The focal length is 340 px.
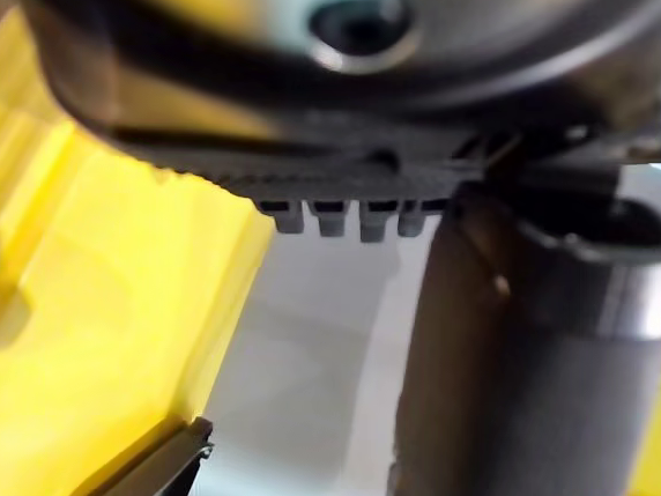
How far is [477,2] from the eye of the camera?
43 millimetres

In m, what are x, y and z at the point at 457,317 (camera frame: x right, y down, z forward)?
(0.021, 0.012, 0.055)

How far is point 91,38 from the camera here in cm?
5.0

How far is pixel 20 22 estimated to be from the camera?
13.4 centimetres

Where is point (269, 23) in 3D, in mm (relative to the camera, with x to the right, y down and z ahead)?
(-8, -28, 46)

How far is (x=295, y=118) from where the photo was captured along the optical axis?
0.173ft

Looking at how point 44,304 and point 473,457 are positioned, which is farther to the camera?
point 44,304

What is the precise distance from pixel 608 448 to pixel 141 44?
0.084m

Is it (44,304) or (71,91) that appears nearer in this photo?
(71,91)

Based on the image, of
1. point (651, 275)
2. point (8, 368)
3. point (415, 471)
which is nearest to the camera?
point (651, 275)

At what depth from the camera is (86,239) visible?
0.171 meters

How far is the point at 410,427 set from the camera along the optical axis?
6.6 cm

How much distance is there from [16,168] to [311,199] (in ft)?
0.368

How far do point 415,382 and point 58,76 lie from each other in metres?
0.078

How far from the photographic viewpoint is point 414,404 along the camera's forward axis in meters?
0.066

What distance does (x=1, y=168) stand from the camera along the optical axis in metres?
0.127

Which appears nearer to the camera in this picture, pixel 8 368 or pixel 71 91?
pixel 71 91

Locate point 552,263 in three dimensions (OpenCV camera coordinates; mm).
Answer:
(29, 2, 43)

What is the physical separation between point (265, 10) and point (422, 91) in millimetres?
22

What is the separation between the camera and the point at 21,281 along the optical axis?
142 mm

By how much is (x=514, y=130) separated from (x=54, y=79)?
7.0cm

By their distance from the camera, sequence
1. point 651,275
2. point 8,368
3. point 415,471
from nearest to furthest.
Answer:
point 651,275 < point 415,471 < point 8,368

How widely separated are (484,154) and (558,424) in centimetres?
4.2
